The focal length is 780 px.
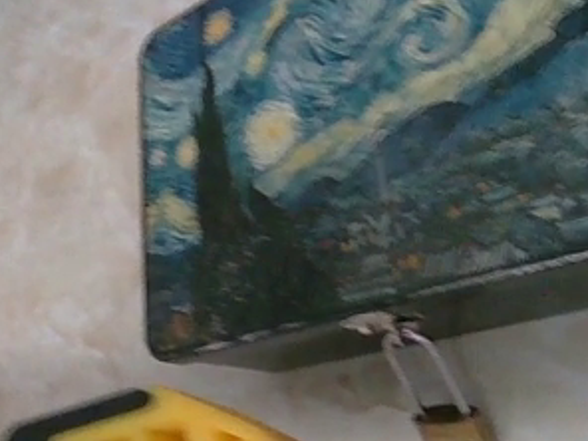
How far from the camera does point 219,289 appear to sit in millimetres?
349

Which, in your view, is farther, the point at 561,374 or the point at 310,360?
the point at 310,360

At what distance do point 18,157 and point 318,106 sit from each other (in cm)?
39.2

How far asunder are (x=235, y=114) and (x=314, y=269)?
92 mm

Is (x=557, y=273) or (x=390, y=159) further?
(x=390, y=159)

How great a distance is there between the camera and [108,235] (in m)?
0.548

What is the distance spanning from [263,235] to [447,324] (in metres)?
0.088

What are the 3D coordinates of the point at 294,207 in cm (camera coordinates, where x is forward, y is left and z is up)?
(33.3, 0.0, 0.5)

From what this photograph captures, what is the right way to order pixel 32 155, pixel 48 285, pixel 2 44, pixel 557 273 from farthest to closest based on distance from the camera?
1. pixel 2 44
2. pixel 32 155
3. pixel 48 285
4. pixel 557 273

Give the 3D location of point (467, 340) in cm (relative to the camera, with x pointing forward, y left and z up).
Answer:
(36.2, -8.0, -5.6)

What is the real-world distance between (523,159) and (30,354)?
0.427 metres

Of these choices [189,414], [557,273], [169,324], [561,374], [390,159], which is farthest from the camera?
[169,324]

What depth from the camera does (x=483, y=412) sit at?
349 millimetres

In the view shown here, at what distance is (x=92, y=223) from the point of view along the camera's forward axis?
0.563 meters

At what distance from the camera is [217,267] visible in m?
0.353

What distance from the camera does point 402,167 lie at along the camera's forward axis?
30.3cm

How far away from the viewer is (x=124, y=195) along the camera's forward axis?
1.793 ft

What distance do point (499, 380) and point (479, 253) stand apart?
0.099m

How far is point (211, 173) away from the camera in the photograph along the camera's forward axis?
0.369 meters

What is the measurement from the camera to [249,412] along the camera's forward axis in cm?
43.1

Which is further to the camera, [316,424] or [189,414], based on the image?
[316,424]

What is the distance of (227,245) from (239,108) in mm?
65

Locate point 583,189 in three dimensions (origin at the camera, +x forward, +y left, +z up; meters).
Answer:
(0.258, -0.093, 0.009)
